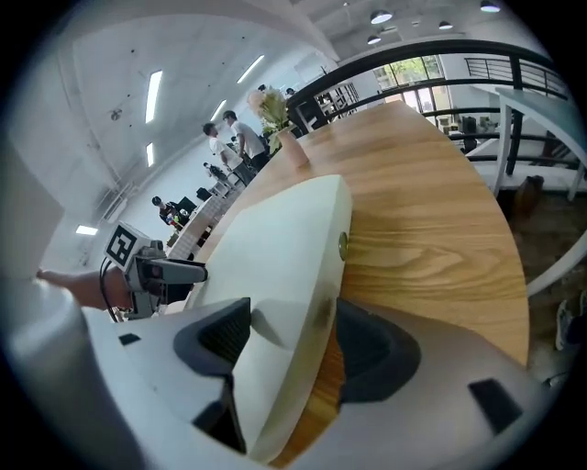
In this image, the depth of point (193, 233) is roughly 1.76m.
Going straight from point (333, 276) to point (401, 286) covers 0.07m.
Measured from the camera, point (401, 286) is 0.10m away.
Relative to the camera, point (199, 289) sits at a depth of 0.20m.
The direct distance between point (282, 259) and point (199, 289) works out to 0.18m.
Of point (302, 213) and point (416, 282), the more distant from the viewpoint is point (302, 213).
